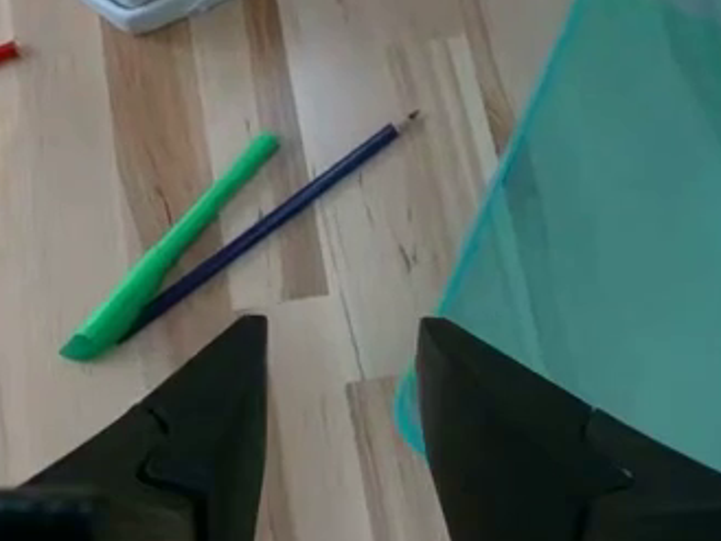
### Report the depth value at the green pen at 169,246.
Approximately 31.3 cm

### Tell me the distance from the camera to the spot at 338,491.
Approximately 30.9 cm

### Depth of the spot at 27,441 from the viewer?
Approximately 30.3 cm

### For this image, is the spot at 279,272 less than 20 cm away from the camera? (yes/no)
No

### What's the range from the camera to the spot at 191,40?
Approximately 33.5 cm

### Calculate the distance from the spot at 299,257 to the green pen at 169,246.
Approximately 5.9 cm

### is the camera less than 60 cm away from the spot at 299,257
(yes/no)
Yes

